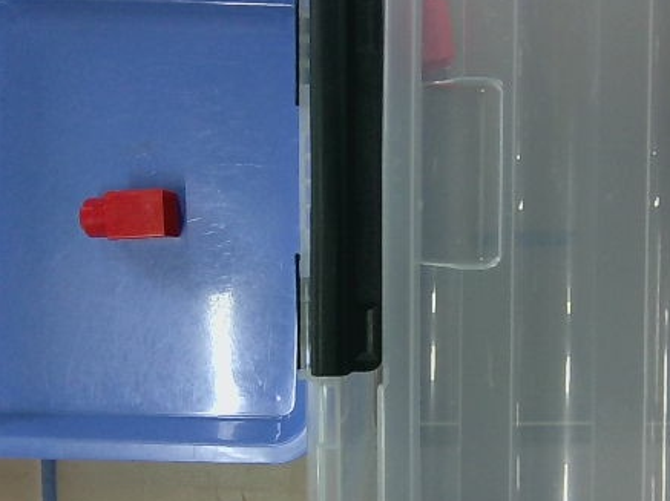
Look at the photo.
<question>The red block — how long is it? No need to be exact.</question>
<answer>6 cm.</answer>
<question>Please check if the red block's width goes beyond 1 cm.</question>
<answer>Yep.</answer>
